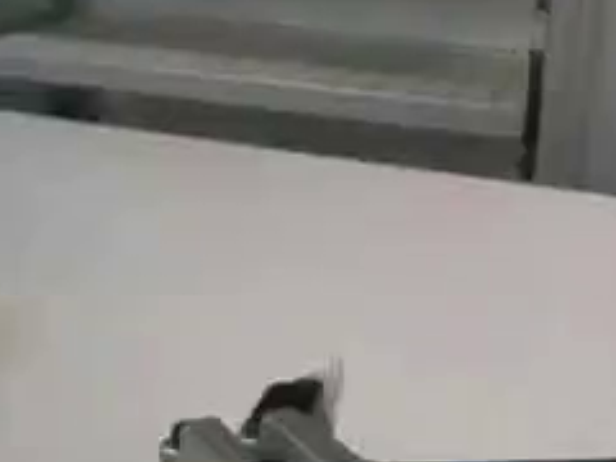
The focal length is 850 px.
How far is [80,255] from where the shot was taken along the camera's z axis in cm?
53.7

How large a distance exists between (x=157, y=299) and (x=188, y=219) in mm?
113

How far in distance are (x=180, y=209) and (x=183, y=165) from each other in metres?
0.092

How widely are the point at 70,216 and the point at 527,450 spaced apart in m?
0.358

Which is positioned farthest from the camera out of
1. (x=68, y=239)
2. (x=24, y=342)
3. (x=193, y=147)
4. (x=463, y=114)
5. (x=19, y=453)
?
(x=463, y=114)

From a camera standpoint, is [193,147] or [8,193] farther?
[193,147]

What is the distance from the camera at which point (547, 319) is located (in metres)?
0.450

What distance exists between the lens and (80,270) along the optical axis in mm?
518

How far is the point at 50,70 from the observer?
133.0 cm

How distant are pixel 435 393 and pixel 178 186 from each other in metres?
0.314

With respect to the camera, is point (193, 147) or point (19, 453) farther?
point (193, 147)

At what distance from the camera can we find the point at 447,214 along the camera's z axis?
23.33 inches

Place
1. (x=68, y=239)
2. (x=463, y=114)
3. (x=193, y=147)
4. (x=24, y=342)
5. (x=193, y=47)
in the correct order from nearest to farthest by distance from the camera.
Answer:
(x=24, y=342) < (x=68, y=239) < (x=193, y=147) < (x=463, y=114) < (x=193, y=47)

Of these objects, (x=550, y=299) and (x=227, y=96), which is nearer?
(x=550, y=299)

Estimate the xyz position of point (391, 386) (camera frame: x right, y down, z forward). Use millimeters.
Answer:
(39, 71, 395)

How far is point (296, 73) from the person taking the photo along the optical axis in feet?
4.172

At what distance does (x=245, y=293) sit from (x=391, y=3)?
3.544 feet

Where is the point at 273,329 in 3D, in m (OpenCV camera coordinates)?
(-0.015, 0.050, 0.448)

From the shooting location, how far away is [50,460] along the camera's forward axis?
358 millimetres

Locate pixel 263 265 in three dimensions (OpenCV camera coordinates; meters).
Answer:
(-0.024, 0.020, 0.517)

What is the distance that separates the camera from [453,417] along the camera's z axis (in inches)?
14.59

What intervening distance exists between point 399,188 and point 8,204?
26.1 cm

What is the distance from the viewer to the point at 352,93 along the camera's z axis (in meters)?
1.170
